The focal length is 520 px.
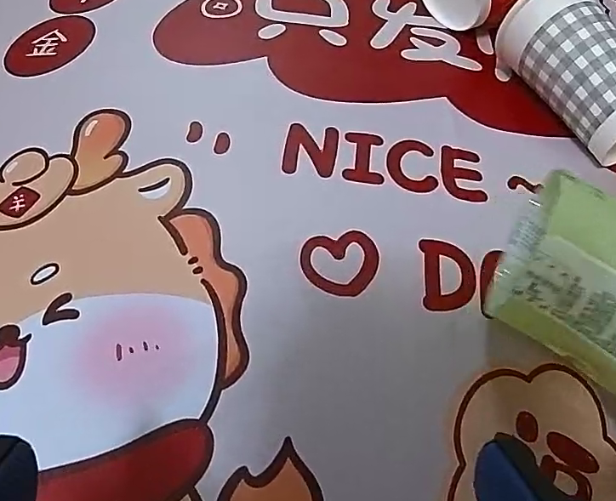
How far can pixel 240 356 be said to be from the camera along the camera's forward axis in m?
0.175

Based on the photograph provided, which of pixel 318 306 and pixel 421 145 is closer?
pixel 318 306

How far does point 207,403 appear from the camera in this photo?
0.165 m

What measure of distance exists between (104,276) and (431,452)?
13.5cm

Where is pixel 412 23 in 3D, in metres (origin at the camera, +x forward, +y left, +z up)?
(0.307, -0.069, 0.145)

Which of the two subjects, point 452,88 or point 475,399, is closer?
point 475,399

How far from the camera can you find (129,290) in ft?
0.606

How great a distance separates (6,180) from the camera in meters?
0.210

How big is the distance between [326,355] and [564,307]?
82 mm

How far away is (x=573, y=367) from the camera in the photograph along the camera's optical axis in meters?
0.186

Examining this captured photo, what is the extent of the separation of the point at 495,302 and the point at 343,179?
87 millimetres

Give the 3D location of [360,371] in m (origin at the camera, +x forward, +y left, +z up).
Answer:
(0.176, -0.018, -0.041)

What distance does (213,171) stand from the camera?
0.724ft

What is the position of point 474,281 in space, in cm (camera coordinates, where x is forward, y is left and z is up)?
(20.2, -6.7, -1.1)

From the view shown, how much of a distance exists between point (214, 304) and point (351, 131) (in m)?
0.109

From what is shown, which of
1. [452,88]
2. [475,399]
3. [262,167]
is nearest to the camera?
[475,399]

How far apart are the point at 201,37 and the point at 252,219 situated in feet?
0.444

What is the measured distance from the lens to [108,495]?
143 millimetres

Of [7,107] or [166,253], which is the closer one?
[166,253]

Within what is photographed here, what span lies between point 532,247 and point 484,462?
0.221 feet

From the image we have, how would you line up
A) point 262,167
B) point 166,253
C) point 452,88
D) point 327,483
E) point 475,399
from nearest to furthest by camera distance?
point 327,483 < point 475,399 < point 166,253 < point 262,167 < point 452,88

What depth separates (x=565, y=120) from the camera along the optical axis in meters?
0.253

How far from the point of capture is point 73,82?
0.250 m
